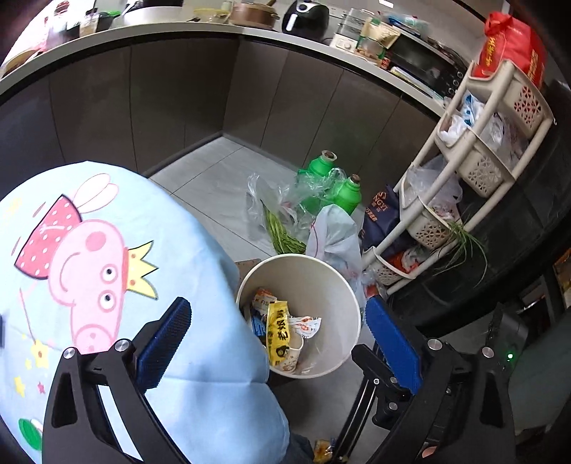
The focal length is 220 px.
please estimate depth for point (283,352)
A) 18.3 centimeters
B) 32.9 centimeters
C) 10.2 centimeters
B) 32.9 centimeters

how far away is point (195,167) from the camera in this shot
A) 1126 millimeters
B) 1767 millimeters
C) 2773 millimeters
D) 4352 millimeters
A) 1126 millimeters

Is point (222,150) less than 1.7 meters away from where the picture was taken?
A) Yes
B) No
A) Yes

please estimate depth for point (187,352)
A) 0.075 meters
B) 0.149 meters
B) 0.149 meters

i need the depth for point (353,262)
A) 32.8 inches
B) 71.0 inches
A) 32.8 inches

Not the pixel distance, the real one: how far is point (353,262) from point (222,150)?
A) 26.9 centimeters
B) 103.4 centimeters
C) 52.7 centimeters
B) 103.4 centimeters

